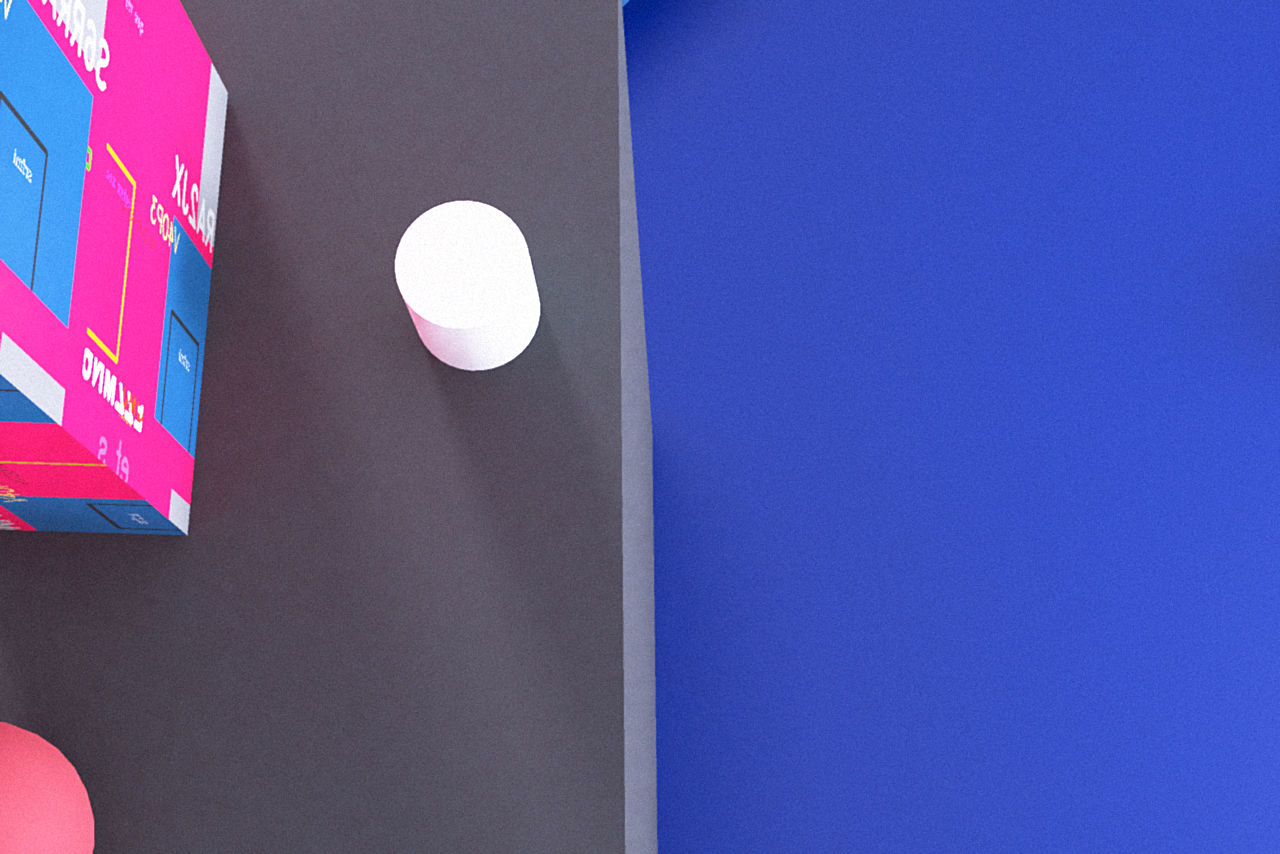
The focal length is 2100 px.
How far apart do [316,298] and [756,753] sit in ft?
1.326

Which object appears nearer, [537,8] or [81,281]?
[81,281]

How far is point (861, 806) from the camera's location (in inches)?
29.73

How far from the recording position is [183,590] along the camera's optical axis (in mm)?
384

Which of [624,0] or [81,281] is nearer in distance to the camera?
[81,281]

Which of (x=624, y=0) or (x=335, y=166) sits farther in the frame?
(x=624, y=0)

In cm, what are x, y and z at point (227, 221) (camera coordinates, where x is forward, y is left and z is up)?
(40.2, 7.9, 3.9)

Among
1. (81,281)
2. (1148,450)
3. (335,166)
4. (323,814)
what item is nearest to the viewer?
(81,281)

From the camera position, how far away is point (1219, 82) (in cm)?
82.2

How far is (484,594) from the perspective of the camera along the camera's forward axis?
382 mm

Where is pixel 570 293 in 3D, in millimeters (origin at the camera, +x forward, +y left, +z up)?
(396, 13, 25)

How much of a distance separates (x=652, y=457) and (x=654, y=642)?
0.235 ft

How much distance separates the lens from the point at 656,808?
748 mm

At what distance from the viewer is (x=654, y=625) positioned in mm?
771

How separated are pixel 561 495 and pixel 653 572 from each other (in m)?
0.383

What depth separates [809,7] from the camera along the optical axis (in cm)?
83.4

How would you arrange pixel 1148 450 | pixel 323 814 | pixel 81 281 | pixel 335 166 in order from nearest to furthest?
1. pixel 81 281
2. pixel 323 814
3. pixel 335 166
4. pixel 1148 450

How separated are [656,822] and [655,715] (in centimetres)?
3.9

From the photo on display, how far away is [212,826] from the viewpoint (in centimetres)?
37.3

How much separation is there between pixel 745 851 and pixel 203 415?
410 millimetres

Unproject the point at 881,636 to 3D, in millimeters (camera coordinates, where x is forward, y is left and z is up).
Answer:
(771, -89, -77)

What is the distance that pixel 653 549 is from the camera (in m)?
0.776

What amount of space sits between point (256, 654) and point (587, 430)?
7.3cm
